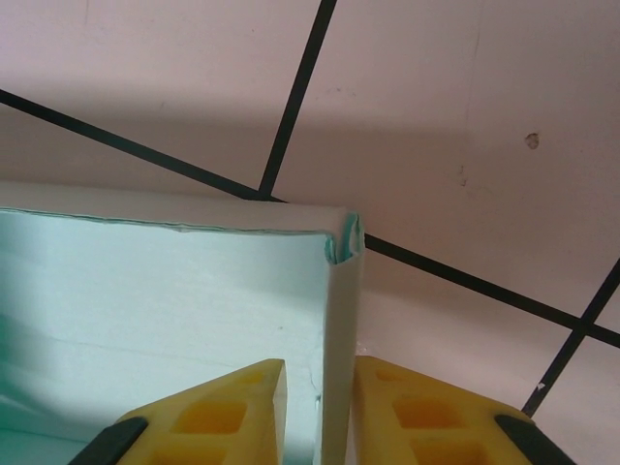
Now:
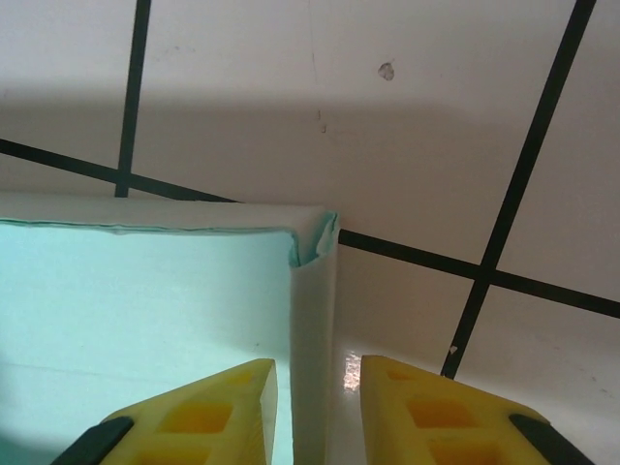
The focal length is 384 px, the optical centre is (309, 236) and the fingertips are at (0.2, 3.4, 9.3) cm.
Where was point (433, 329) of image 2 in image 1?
[526, 366]
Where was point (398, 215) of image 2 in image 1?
[514, 265]
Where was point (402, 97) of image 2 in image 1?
[542, 165]
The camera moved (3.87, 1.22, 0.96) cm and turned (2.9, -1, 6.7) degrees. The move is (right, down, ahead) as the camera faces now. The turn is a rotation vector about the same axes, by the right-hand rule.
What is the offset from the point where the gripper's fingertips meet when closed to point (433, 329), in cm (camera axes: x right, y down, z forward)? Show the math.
Match in image 1: (526, 366)
Lens distortion: small
Corrected for the turn = (526, 366) rotated by (-2.9, 1, -6.7) degrees = (554, 362)
Shift in x = 554 - 433 = 121 px
Pixels from centre = 554 - 309 = 245 px
Depth = (focal length * move right - pixels from centre * move ahead) / shift = (384 * 3.87 - 245 * 0.96) / 121 = (1486.08 - 235.2) / 121 = 1250.88 / 121 = 10.3 cm
Right of the camera = (x - centre x) * depth / focal length = (433 - 309) * 10.3 / 384 = 3.3 cm
Down from the camera = (y - centre y) * depth / focal length = (329 - 236) * 10.3 / 384 = 2.5 cm
From the fingertips = (right, down, depth) - fingertips = (3.3, 2.5, 10.3) - (0.2, 3.4, 9.3) = (3.1, -0.9, 1.0) cm
Is that point where the fingertips would close? maybe
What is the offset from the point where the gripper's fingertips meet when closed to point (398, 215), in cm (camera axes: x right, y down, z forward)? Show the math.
Match in image 1: (514, 265)
Lens distortion: small
Corrected for the turn = (514, 265) rotated by (-2.9, 1, -6.7) degrees = (527, 260)
Shift in x = 527 - 398 = 129 px
Pixels from centre = 527 - 309 = 218 px
Depth = (focal length * move right - pixels from centre * move ahead) / shift = (384 * 3.87 - 218 * 0.96) / 129 = (1486.08 - 209.28) / 129 = 1276.8 / 129 = 9.9 cm
Right of the camera = (x - centre x) * depth / focal length = (398 - 309) * 9.9 / 384 = 2.3 cm
Down from the camera = (y - centre y) * depth / focal length = (215 - 236) * 9.9 / 384 = -0.5 cm
From the fingertips = (right, down, depth) - fingertips = (2.3, -0.5, 9.9) - (0.2, 3.4, 9.3) = (2.1, -3.9, 0.6) cm
Is that point where the fingertips would close? no
